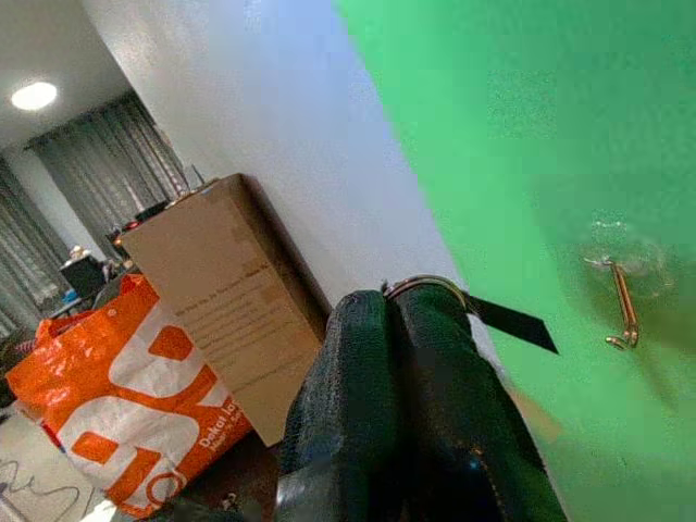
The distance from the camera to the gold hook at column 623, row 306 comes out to 12.5 centimeters.
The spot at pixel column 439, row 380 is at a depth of 6.3 centimeters.
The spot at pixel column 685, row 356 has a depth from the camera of 11.5 centimeters.
